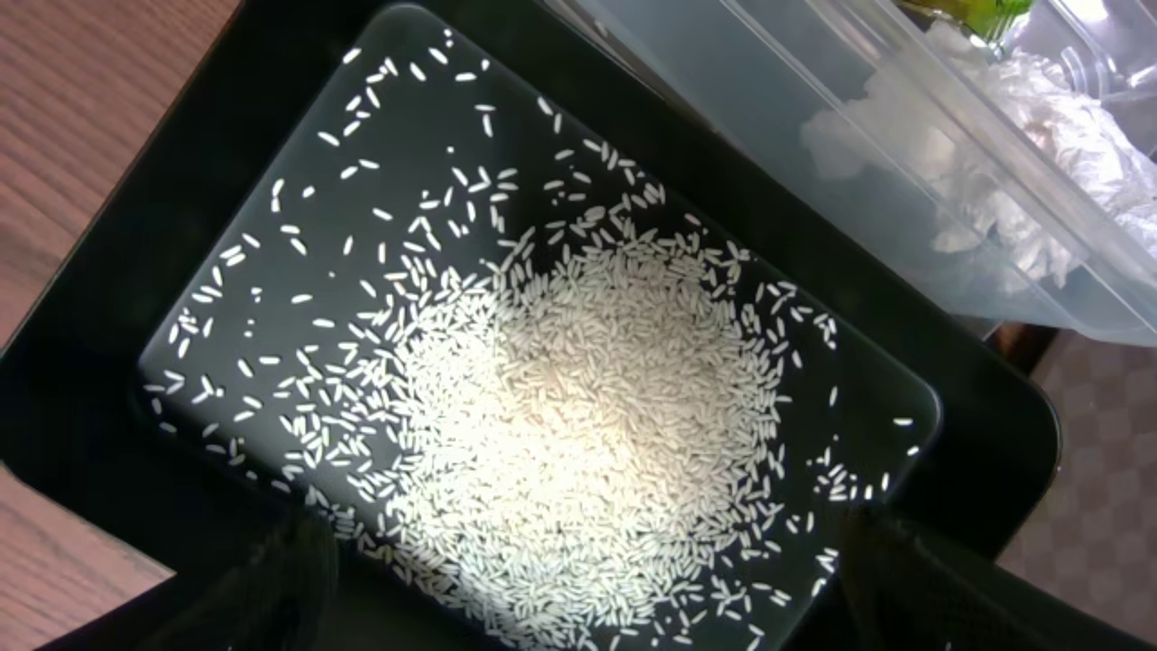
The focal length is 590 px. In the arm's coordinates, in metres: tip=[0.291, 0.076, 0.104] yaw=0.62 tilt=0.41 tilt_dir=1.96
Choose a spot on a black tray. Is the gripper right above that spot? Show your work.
Black tray: pixel (94, 460)
Spot straight below the gripper: (550, 405)
Offset right in the picture ≈ -0.137 m
Offset up in the picture ≈ -0.011 m
Picture right, in the arm's axes = (cos(yaw), sin(yaw)) = (cos(0.62), sin(0.62)) = (0.814, 0.581)
Picture up, in the arm's axes = (-sin(yaw), cos(yaw)) = (-0.581, 0.814)
Move = offset right × picture right + offset up × picture up = -0.137 × (0.814, 0.581) + (-0.011) × (-0.581, 0.814) = (-0.105, -0.089) m
New position = tip + move = (0.291, 0.076) + (-0.105, -0.089) = (0.186, -0.013) m
Distance to move = √((-0.105)² + (-0.089)²) = 0.138 m
Lined up (within 0.02 m)? 0.138 ≥ 0.02, so no
